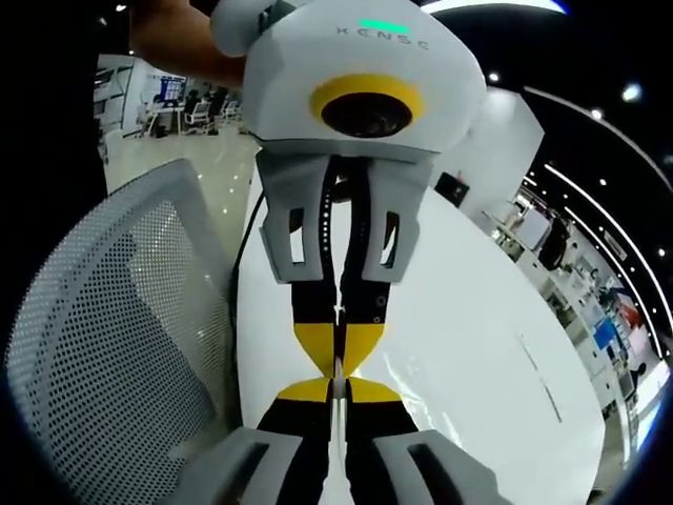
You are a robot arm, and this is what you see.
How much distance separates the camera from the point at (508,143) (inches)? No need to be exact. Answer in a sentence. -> The camera is 63 inches from the point at (508,143).
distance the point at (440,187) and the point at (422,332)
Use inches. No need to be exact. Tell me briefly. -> About 94 inches.
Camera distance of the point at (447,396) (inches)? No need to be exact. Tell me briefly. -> Around 9 inches.
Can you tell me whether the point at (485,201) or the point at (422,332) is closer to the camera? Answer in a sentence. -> The point at (422,332) is closer.
